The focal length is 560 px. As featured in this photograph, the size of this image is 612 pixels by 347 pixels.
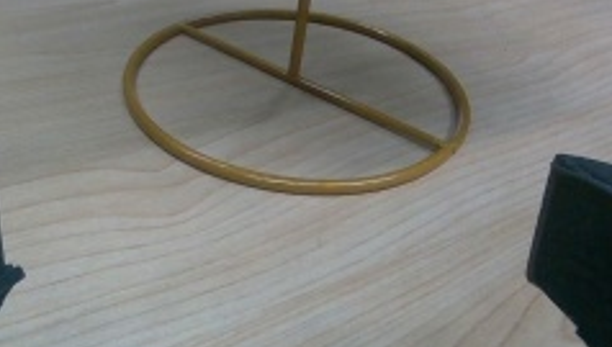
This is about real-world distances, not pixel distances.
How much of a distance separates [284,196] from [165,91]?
0.085 m

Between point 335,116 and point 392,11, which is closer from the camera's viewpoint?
point 335,116

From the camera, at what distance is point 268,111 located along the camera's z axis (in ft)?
0.819

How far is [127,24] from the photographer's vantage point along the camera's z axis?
301mm

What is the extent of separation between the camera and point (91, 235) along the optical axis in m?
0.178

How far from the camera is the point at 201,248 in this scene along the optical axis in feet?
0.594

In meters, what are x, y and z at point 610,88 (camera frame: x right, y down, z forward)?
(0.153, -0.044, 0.311)

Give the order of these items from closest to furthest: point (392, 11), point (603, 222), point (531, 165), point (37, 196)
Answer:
point (603, 222), point (37, 196), point (531, 165), point (392, 11)

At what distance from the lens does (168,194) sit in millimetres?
199

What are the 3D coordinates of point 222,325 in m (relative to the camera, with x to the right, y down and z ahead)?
(-0.024, 0.043, 0.160)

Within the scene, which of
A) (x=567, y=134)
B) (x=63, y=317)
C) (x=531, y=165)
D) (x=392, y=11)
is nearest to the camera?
(x=63, y=317)

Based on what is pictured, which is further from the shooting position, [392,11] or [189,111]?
[392,11]

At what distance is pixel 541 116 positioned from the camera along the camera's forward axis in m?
0.278

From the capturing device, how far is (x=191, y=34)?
0.971ft

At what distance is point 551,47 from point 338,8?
0.123 m

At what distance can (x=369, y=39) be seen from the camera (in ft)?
1.048

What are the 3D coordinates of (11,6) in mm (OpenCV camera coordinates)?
(-173, -99, 302)

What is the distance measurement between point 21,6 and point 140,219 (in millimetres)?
198

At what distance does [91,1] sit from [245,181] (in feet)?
0.616

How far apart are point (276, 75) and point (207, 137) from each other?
2.48 inches

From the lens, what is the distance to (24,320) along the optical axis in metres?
0.149

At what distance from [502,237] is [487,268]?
0.72 inches

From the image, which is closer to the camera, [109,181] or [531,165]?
[109,181]
